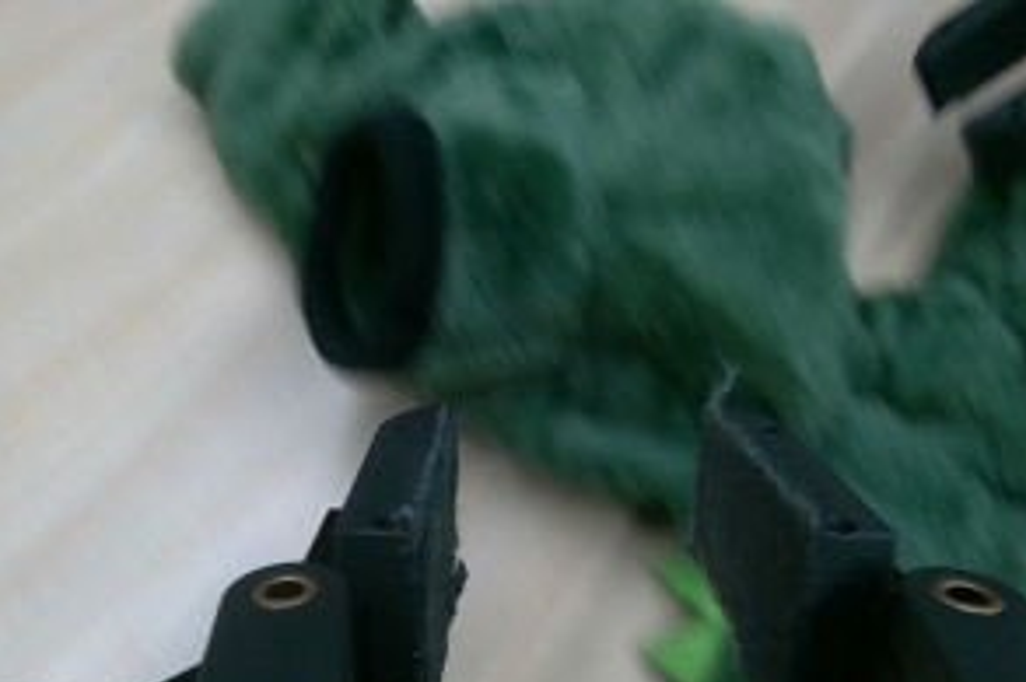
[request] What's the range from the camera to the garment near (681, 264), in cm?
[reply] approx. 15.4 cm
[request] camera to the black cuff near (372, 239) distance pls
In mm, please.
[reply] approx. 168 mm
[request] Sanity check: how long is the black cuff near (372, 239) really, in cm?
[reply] approx. 5.2 cm
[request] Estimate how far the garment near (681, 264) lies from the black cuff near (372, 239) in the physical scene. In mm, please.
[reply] approx. 67 mm
